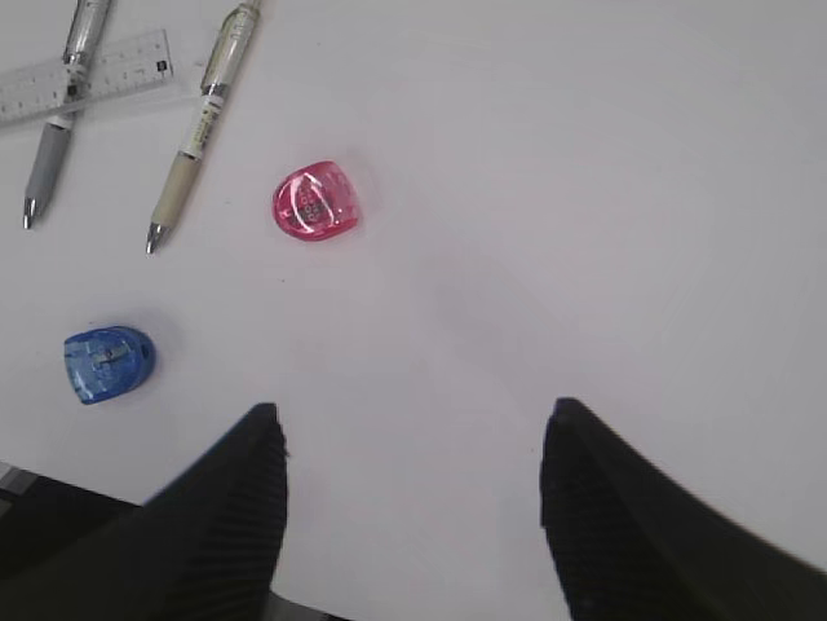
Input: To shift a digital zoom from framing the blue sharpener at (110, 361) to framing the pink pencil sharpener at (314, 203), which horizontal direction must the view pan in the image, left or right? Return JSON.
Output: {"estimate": "right"}
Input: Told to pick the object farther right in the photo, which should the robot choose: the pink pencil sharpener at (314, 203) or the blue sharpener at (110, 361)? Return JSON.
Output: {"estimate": "the pink pencil sharpener"}
